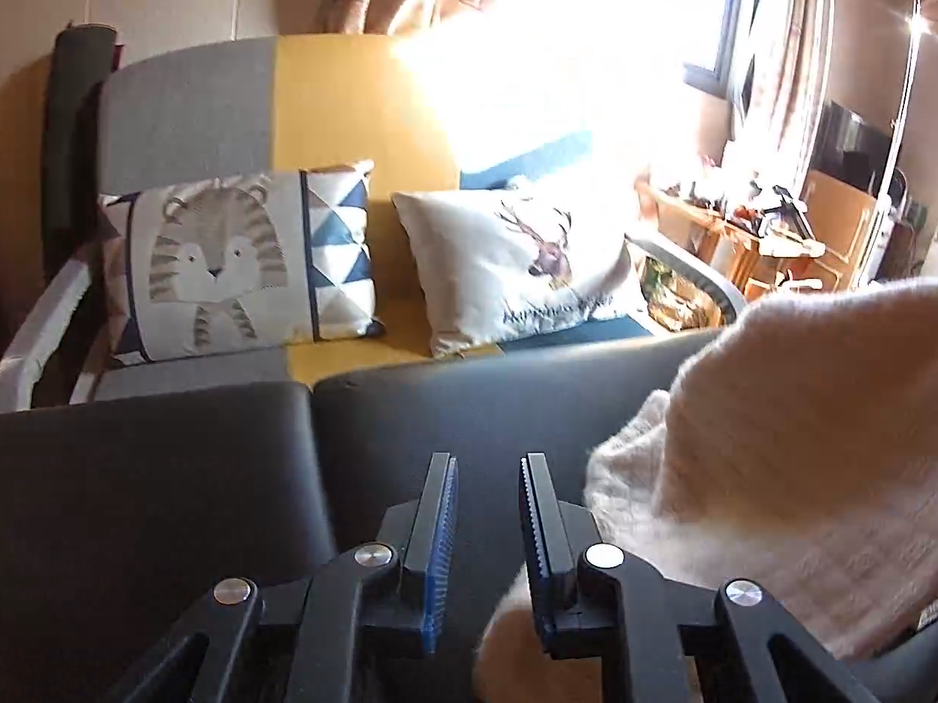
the deer cushion at column 510, row 264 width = 30cm
closer one (the tiger cushion at column 259, row 261, the deer cushion at column 510, row 264) = The tiger cushion
